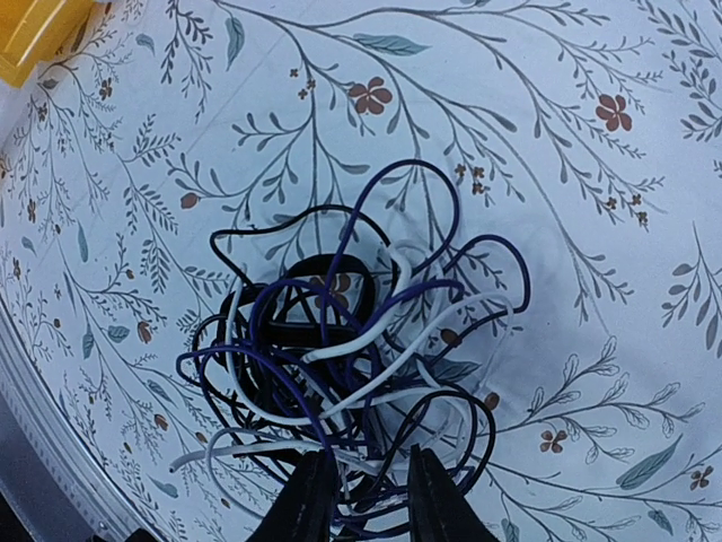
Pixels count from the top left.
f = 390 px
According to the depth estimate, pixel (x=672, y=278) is 110 mm from the camera.
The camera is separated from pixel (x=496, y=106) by 121 mm.
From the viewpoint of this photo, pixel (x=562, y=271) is 123 mm away.
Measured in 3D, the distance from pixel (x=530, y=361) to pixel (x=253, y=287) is 109 mm.
